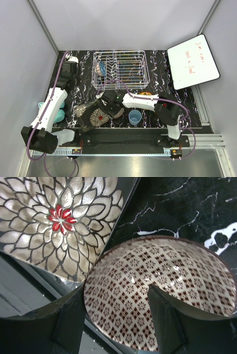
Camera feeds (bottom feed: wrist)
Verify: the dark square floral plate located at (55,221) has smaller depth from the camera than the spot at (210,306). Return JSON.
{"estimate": false}

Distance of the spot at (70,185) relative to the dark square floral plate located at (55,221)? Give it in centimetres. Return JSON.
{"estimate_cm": 3.8}

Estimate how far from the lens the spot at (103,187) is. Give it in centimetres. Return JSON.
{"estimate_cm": 12.2}

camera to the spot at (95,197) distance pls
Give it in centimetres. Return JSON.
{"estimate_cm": 12.7}

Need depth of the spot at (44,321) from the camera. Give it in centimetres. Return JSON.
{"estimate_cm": 6.0}

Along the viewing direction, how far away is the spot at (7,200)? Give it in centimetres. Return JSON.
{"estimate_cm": 14.0}

